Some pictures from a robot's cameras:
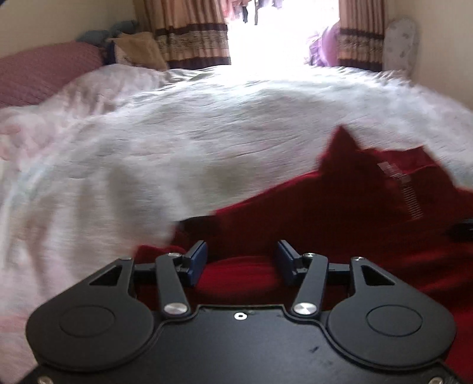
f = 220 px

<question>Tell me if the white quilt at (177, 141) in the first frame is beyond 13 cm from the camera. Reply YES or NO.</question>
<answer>YES</answer>
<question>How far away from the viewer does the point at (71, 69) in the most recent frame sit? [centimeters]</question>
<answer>76.3</answer>
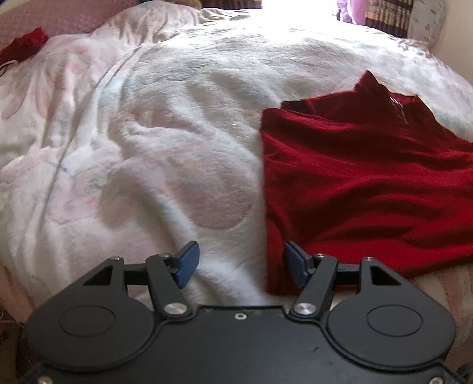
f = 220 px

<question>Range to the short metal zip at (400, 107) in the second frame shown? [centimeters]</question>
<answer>26.3</answer>
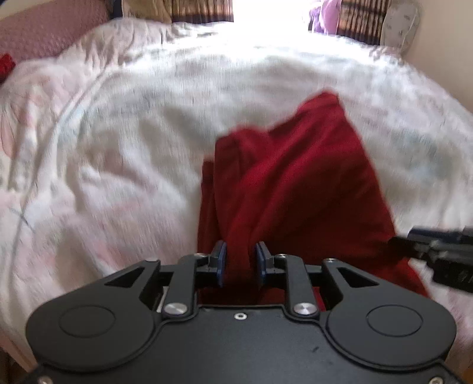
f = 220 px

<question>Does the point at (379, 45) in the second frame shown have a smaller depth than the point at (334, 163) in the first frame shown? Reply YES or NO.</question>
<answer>NO</answer>
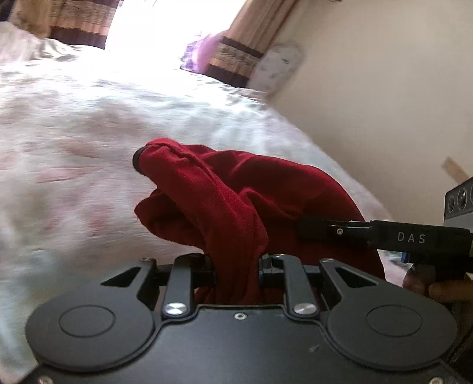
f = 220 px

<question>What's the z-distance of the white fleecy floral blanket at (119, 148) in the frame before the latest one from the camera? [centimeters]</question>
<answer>30.3</answer>
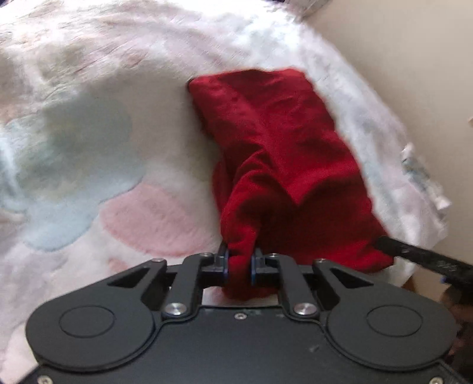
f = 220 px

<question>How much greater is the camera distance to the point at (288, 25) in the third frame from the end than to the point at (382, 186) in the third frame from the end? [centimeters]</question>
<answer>166.2</answer>
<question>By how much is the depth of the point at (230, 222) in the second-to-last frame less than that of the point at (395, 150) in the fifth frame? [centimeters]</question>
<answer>34.7</answer>
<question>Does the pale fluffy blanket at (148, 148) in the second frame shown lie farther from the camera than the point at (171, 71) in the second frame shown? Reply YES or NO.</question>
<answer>NO</answer>
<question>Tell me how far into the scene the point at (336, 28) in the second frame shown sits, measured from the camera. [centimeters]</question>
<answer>70.0</answer>
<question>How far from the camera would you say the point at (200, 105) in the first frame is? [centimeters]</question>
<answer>42.9</answer>
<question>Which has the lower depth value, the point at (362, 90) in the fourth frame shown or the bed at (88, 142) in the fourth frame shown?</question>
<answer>bed at (88, 142) in the fourth frame shown</answer>
